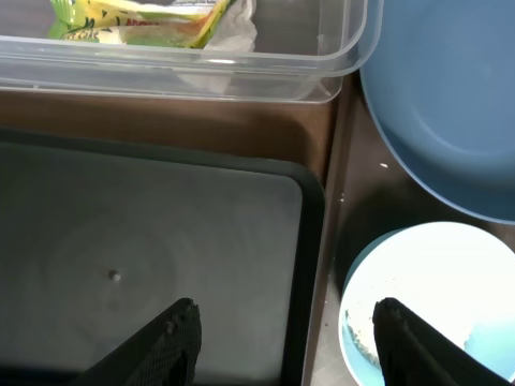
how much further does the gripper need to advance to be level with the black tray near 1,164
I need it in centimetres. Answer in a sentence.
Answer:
The approach-axis offset between the TCP and the black tray near 1,164 is 14.6 cm.
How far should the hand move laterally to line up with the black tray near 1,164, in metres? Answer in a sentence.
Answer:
Seen from the wrist camera, the black tray near 1,164 is offset from the fingertips by 0.191 m to the left.
